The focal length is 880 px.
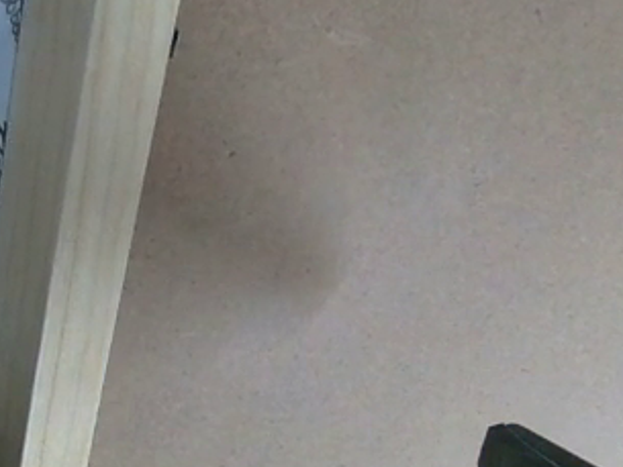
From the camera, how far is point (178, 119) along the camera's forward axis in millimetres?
152

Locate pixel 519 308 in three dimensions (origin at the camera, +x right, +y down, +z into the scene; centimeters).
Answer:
(4.9, 1.9, 21.5)

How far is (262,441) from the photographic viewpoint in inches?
7.58

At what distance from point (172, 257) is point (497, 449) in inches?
2.64

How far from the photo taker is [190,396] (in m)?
0.178

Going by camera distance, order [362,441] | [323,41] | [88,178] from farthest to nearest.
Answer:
1. [362,441]
2. [323,41]
3. [88,178]

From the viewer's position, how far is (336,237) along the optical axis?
0.181 metres

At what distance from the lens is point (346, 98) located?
0.170 m

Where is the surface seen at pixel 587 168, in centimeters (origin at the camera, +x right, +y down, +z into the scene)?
(6.2, -1.4, 20.9)

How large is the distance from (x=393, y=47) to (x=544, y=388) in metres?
0.105

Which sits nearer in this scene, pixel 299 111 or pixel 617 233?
pixel 299 111

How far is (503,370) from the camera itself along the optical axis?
0.720ft

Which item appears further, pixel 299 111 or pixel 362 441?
pixel 362 441

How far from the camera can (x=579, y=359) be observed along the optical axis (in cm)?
23.2

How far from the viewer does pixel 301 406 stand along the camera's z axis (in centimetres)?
19.4

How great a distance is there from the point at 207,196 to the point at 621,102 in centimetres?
10.2

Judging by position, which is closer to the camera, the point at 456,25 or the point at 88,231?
the point at 88,231

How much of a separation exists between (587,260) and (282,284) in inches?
3.30

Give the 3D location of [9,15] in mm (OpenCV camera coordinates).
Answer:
(-42, -30, 122)

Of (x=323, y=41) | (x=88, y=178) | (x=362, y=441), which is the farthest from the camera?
(x=362, y=441)

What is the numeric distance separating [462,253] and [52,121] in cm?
10.4

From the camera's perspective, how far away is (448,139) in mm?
186

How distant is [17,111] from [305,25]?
56 millimetres
